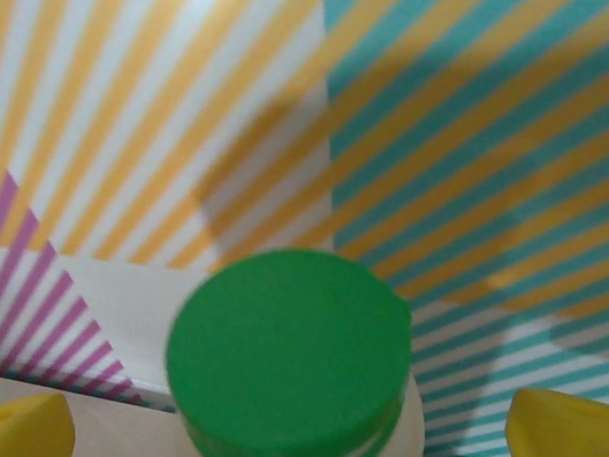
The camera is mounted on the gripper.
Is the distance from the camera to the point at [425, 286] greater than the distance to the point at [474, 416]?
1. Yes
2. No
2
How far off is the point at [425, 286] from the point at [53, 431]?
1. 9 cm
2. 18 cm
1
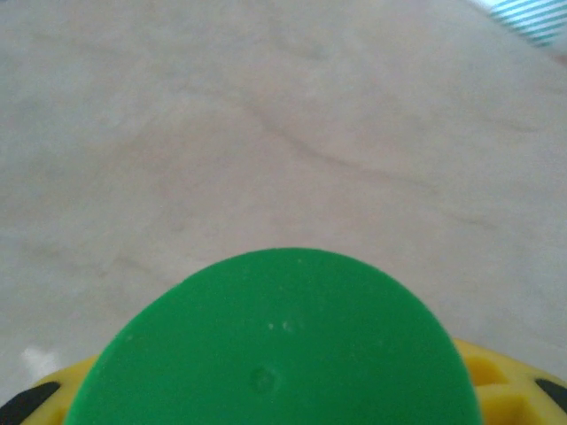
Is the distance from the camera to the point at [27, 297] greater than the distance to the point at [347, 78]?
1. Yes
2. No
2
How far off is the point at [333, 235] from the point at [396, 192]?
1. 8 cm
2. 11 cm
1
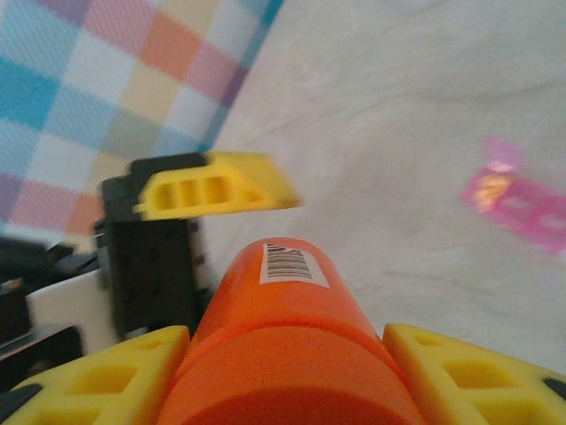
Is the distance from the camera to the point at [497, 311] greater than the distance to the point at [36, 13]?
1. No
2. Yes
1
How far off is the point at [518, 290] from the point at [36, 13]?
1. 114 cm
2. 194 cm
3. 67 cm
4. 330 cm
3
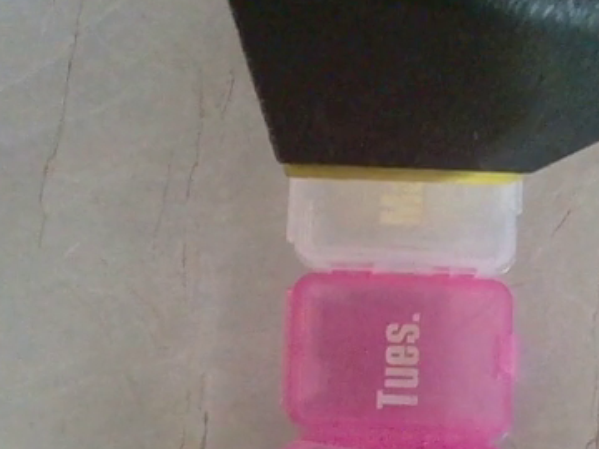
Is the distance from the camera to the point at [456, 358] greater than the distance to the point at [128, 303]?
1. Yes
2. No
2
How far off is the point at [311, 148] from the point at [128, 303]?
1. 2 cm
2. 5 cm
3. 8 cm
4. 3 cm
3
